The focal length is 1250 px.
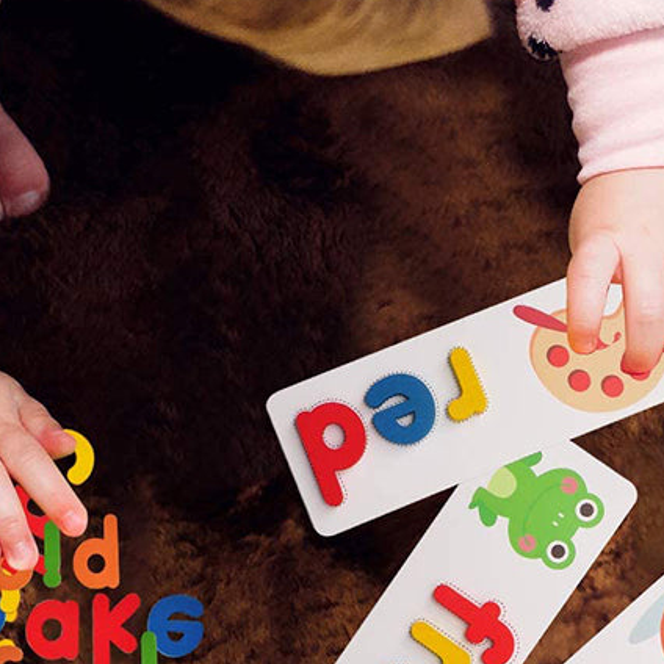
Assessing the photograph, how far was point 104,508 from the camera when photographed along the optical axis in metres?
0.73

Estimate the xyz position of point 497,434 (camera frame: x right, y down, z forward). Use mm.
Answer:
(99, 61, 742)

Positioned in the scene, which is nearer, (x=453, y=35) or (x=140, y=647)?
(x=453, y=35)

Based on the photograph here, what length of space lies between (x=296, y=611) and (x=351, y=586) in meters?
0.04

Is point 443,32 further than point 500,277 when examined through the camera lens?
No

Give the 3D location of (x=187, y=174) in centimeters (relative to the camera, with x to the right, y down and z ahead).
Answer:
(-9, -9, 77)

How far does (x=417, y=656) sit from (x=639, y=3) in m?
0.38

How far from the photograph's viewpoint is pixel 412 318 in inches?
30.0

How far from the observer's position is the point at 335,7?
19.9 inches

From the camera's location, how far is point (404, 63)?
77 centimetres

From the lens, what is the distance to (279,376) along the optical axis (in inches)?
29.7

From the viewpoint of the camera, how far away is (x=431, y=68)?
79 centimetres

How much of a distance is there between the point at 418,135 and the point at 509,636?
31 centimetres

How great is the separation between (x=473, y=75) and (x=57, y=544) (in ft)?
1.25

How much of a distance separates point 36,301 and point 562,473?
0.33 metres

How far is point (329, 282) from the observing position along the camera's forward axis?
0.76m

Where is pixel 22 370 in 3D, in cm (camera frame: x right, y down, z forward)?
(-18, 2, 75)

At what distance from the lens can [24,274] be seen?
0.76 m

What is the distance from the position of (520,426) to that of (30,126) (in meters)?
0.35

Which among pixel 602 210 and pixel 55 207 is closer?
pixel 602 210

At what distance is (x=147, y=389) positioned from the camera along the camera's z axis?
0.75 meters
